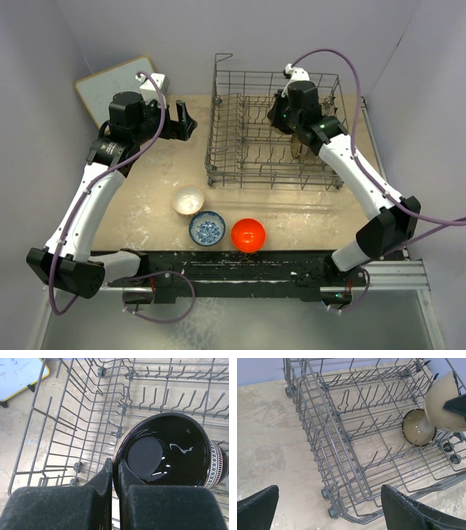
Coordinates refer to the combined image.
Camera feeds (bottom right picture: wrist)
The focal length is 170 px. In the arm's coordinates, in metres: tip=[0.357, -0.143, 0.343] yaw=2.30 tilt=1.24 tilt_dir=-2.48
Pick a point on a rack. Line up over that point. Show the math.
Rack: at (329, 489)
Going straight down, the gripper lands at: (308, 518)
Offset right in the picture ≈ 0.048 m
Offset up in the picture ≈ 0.069 m
Picture right, in the arm's axes = (cos(yaw), sin(yaw)) = (cos(2.30), sin(2.30)) = (-0.666, 0.746)
Picture up, in the arm's axes = (-sin(yaw), cos(yaw)) = (-0.746, -0.666)
Move = offset right × picture right + offset up × picture up = 0.048 × (-0.666, 0.746) + 0.069 × (-0.746, -0.666) = (-0.083, -0.010) m
New position = tip + move = (0.357, -0.143) + (-0.083, -0.010) = (0.274, -0.153) m
Distance to move = √((-0.083)² + (-0.010)²) = 0.084 m
Lined up before the move (within 0.02 m)? 0.084 ≥ 0.02, so no
